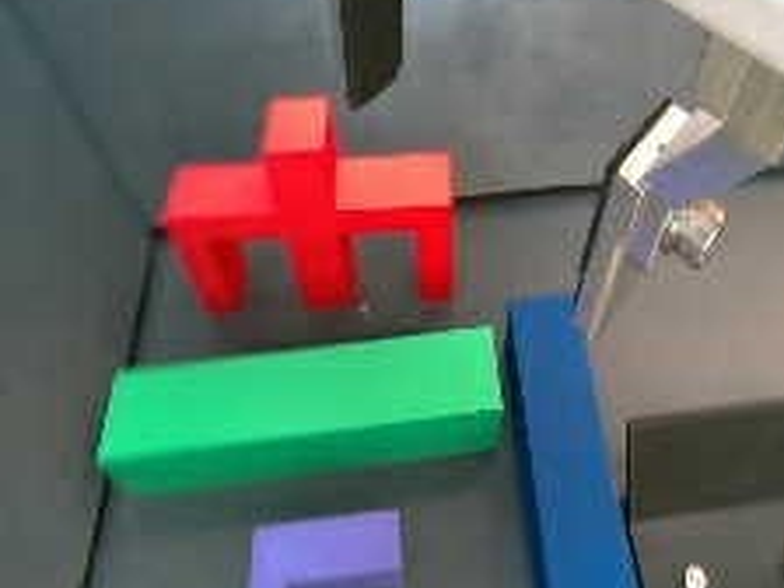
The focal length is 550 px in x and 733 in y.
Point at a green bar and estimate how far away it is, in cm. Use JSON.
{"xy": [274, 414], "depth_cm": 27.3}
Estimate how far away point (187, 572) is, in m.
0.275
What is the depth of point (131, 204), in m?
0.363
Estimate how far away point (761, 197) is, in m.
0.382
